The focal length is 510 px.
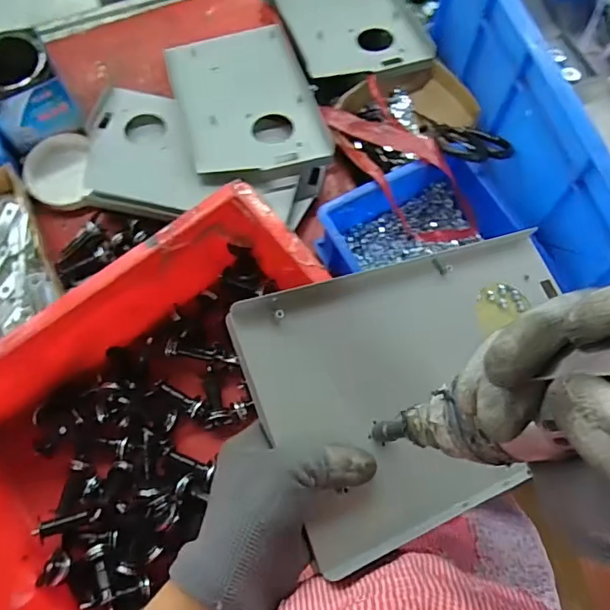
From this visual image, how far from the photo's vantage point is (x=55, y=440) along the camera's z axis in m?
0.556

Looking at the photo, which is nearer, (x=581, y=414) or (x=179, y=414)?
(x=581, y=414)

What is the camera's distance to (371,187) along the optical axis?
1.893 feet

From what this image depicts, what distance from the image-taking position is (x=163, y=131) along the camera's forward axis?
2.169ft

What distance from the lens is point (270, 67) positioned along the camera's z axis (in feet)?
2.243

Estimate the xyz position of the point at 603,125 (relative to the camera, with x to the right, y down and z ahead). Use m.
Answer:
(0.404, -0.243, 0.692)

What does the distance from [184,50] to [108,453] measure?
1.726 feet

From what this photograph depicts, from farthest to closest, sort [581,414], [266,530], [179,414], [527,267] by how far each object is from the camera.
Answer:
[179,414] > [527,267] > [266,530] > [581,414]

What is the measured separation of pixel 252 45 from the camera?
701 mm

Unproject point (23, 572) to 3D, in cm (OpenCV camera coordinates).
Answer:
(-26.3, 24.9, 47.7)

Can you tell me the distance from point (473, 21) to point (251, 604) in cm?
62.4

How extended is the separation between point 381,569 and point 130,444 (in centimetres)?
35.0

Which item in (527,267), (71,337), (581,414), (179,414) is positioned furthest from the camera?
(179,414)

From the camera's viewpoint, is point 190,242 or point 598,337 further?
point 190,242

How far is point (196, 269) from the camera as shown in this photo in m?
0.576

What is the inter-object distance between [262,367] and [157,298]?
284 mm

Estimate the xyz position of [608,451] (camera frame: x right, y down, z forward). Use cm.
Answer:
(8.9, 4.3, 14.9)

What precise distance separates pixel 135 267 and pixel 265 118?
27.9 centimetres

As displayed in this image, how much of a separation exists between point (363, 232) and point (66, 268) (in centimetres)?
36.5

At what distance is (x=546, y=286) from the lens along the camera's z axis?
428 millimetres

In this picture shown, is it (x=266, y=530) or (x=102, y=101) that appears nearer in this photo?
(x=266, y=530)

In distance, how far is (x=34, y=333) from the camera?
1.511ft

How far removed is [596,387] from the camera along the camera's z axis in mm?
153
